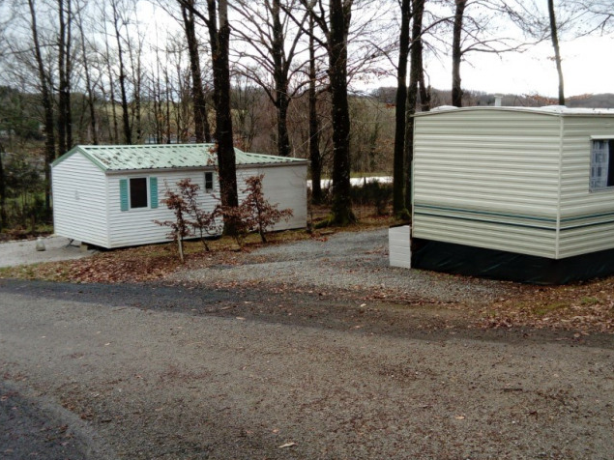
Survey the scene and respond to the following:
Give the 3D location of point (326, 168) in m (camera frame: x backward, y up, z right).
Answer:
(-32.44, 3.14, 1.01)

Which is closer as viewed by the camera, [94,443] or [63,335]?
[94,443]

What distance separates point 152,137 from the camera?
36364 mm

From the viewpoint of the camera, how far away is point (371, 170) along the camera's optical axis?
117ft

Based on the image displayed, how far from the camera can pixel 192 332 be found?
25.1 feet

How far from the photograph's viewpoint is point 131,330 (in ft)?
26.1

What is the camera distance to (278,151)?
25528 mm

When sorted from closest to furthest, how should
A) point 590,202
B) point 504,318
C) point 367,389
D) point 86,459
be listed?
point 86,459 → point 367,389 → point 504,318 → point 590,202

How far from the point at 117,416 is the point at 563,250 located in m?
6.54

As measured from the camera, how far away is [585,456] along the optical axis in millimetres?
3976

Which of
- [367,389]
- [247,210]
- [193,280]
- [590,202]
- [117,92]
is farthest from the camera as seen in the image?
[117,92]

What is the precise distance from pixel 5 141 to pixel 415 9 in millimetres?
25850

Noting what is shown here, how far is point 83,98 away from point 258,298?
2795 cm

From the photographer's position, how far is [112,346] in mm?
7296

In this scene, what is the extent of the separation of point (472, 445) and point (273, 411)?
5.23 feet

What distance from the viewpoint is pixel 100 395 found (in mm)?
5680

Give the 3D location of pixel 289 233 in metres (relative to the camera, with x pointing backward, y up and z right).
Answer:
(-18.03, -0.09, -0.48)

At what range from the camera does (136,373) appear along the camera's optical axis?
6.23 m

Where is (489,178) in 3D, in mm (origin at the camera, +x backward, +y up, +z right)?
(-9613, 795, 2810)

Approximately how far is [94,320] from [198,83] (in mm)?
14662

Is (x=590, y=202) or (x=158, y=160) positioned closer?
(x=590, y=202)

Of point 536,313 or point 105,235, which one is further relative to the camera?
point 105,235

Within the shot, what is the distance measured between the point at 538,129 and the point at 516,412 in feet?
17.5
